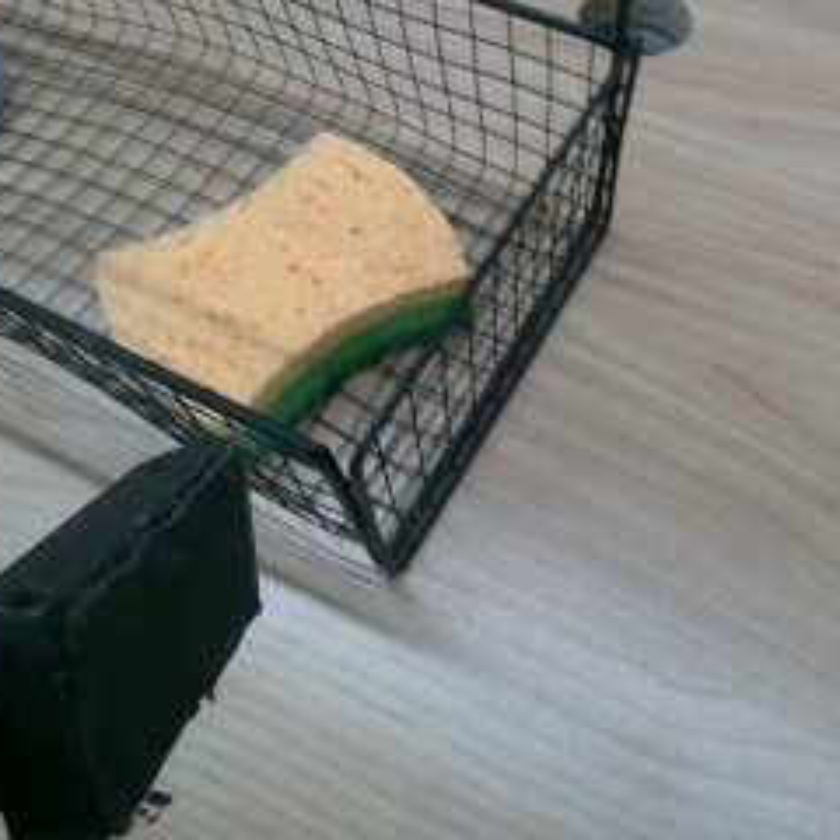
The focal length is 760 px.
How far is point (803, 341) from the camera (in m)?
0.248
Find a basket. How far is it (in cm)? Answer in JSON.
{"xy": [173, 96], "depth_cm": 29.7}
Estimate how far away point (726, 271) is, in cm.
26.1
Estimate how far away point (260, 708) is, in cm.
19.5
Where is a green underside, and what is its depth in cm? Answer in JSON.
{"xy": [411, 323], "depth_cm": 22.9}
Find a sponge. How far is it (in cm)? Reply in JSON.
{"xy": [313, 278], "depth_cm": 22.1}
